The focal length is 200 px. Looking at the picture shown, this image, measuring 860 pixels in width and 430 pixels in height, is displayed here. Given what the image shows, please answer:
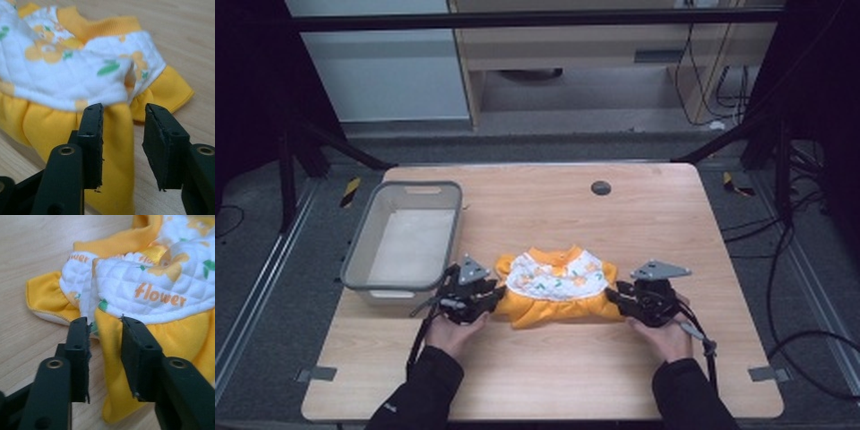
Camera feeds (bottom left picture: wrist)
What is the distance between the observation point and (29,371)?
0.143m

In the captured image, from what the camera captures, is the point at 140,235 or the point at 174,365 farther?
the point at 140,235

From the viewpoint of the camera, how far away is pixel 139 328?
0.093 meters

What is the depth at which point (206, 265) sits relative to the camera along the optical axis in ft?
0.439

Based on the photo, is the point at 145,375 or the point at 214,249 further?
the point at 214,249

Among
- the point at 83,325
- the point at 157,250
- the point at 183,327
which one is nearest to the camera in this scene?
the point at 83,325

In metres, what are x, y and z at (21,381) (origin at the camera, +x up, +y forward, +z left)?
(-0.044, 0.138, 0.064)

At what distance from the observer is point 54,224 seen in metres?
0.242

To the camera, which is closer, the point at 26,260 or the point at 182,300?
the point at 182,300

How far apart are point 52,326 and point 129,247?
112 mm

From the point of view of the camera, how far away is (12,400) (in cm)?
6.0

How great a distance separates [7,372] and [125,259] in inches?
5.66

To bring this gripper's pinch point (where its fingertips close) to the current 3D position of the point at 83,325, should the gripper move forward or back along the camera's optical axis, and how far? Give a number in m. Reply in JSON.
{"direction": "back", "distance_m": 0.018}

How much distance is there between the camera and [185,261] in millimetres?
128

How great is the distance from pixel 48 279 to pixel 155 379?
13.7cm

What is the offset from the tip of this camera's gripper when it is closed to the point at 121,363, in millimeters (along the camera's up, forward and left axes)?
(-14, -8, -11)

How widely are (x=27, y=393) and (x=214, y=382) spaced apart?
14.4 cm

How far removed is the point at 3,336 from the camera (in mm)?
155

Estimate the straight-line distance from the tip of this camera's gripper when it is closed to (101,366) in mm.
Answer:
47

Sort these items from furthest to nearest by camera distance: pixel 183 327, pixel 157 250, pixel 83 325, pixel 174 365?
1. pixel 157 250
2. pixel 183 327
3. pixel 83 325
4. pixel 174 365

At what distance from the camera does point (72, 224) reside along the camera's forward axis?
0.245 meters

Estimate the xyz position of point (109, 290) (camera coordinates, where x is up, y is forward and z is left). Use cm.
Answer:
(2.1, 12.8, -0.1)

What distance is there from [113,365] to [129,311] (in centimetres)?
3.7

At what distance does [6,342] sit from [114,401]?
10.4cm

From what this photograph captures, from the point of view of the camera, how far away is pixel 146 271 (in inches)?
5.02

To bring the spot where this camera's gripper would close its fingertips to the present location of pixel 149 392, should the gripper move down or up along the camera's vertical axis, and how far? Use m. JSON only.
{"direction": "down", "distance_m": 0.020}

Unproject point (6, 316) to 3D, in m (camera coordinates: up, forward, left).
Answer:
(0.005, 0.165, 0.090)
